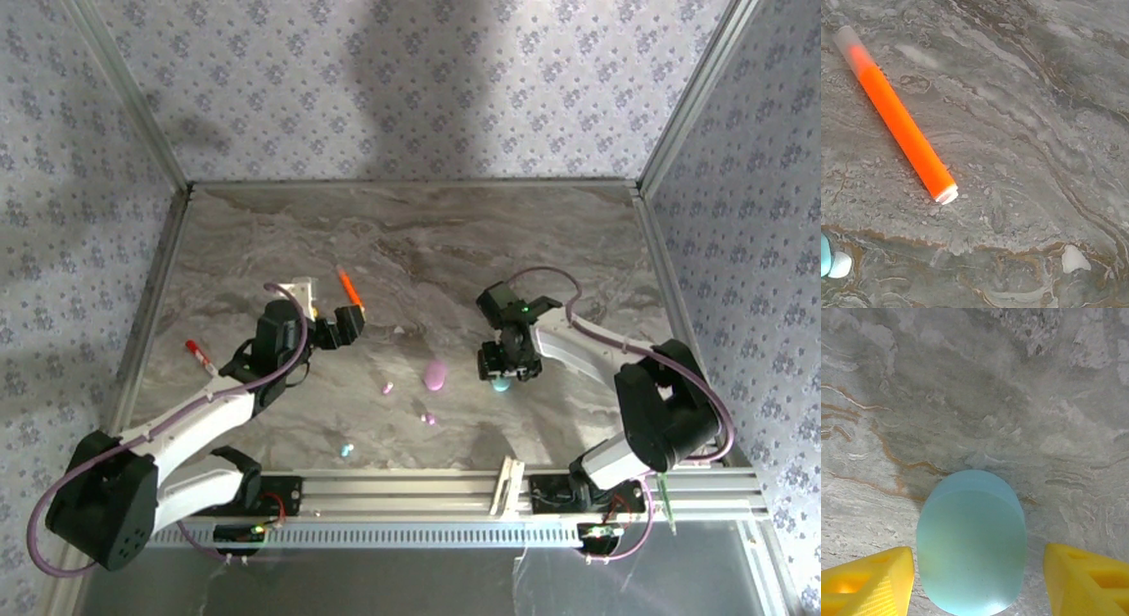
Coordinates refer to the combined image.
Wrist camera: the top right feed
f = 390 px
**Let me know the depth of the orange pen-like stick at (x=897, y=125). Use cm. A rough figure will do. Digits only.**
24

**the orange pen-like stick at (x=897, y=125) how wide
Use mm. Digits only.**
16

